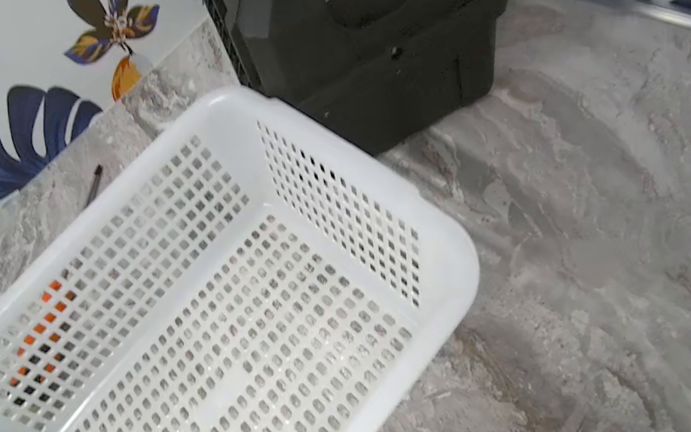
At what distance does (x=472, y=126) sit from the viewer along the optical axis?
46.9 centimetres

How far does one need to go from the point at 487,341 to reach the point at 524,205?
0.112 meters

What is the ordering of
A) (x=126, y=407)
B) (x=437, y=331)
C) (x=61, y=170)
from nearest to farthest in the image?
(x=437, y=331) < (x=126, y=407) < (x=61, y=170)

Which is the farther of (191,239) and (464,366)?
(191,239)

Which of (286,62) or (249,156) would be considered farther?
(249,156)

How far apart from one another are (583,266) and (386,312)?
0.480 ft

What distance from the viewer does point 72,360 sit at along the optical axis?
0.400 meters

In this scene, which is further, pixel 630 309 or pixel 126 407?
pixel 126 407

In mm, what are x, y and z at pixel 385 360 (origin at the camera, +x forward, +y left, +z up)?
(367, -28, -97)

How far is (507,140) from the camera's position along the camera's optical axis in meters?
0.452

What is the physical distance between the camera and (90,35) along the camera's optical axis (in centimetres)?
65.2

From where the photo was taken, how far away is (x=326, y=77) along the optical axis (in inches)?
14.73

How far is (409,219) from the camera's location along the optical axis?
303 millimetres

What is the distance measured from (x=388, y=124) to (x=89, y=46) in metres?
0.451

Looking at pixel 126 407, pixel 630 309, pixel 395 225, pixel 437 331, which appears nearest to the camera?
pixel 437 331

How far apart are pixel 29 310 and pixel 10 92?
368 mm

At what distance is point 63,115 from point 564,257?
0.632 metres

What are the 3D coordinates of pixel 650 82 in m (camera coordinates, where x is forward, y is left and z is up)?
(0.443, -0.259, 0.106)

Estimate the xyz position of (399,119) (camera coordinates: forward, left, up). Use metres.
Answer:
(0.444, -0.046, 0.078)

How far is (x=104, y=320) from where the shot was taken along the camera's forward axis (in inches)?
15.89

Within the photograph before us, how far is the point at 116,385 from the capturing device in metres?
0.417

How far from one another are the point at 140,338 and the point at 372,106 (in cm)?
26.8

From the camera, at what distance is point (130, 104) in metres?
0.630
